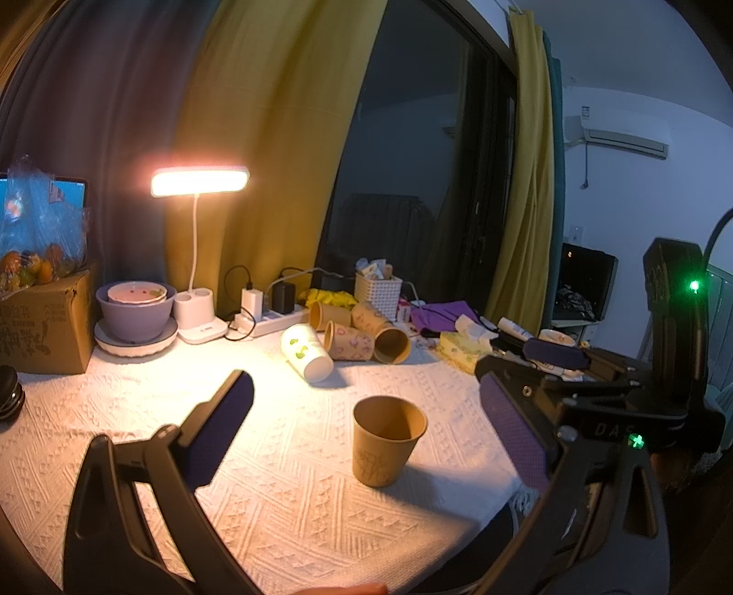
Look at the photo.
**Question:** Please tell me the depth of the spot at (411, 136) as seen from the camera.
**Answer:** approximately 102.4cm

**Question:** camera to the spot at (491, 289) distance pls
**Answer:** approximately 121.5cm

**Question:** Range to the spot at (479, 415)?
**Answer:** approximately 38.2cm

**Question:** Find how much deeper the spot at (199, 325) is than the spot at (223, 402) in this image.
**Answer:** approximately 40.3cm

**Question:** distance camera the spot at (551, 413)
**Answer:** approximately 9.3cm

**Question:** Please give distance of the spot at (491, 289) from the spot at (223, 402).
**Answer:** approximately 129.6cm

**Question:** Between the spot at (411, 136) and the spot at (199, 325), how far is it?
**Answer:** approximately 103.9cm

**Question:** What depth does the camera see the spot at (278, 180) at?
**Answer:** approximately 53.6cm

